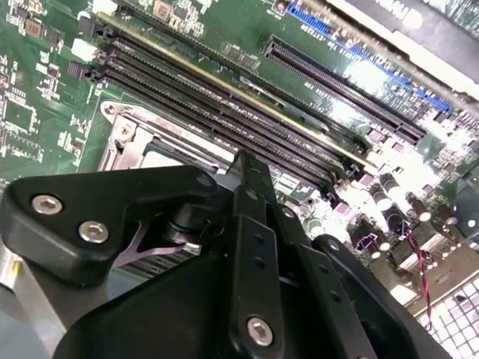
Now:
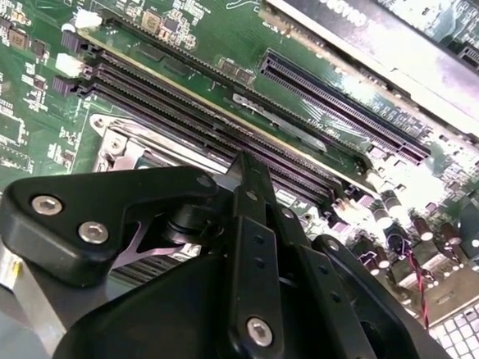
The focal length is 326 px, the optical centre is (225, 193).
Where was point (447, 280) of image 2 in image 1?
[446, 260]
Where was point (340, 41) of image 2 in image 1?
[346, 4]
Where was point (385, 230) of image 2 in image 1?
[384, 212]
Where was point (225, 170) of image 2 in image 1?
[230, 155]
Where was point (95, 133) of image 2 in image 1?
[105, 120]
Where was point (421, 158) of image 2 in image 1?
[418, 138]
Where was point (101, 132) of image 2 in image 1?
[111, 119]
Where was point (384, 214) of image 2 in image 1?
[383, 196]
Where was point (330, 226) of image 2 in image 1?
[333, 207]
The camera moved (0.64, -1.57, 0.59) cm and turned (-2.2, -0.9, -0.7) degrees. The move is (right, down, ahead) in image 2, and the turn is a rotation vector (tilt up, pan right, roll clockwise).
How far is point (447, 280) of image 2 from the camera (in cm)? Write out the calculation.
In image 1: (446, 260)
Lens distortion: small
With the camera's turn undone = (446, 260) rotated by (2.2, 0.9, 0.7) degrees = (451, 250)
Shift in y = 250 - 280 = -30 px
Pixels from centre = 250 - 193 = 57 px
Depth = (focal length × move down - pixels from centre × move ahead) / shift = (326 × (-1.57) - 57 × 0.59) / (-30) = (-511.82 - 33.63) / (-30) = -545.45 / (-30) = 18.2 cm
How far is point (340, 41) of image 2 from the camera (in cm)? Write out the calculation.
In image 1: (346, 4)
Lens distortion: small
With the camera's turn undone = (346, 4) rotated by (2.2, 0.9, 0.7) degrees = (357, -13)
Shift in y = -13 - 41 = -54 px
Pixels from centre = -13 - 193 = -206 px
Depth = (focal length × move down - pixels from centre × move ahead) / shift = (326 × (-1.57) - (-206) × 0.59) / (-54) = (-511.82 - (-121.54)) / (-54) = -390.28 / (-54) = 7.2 cm
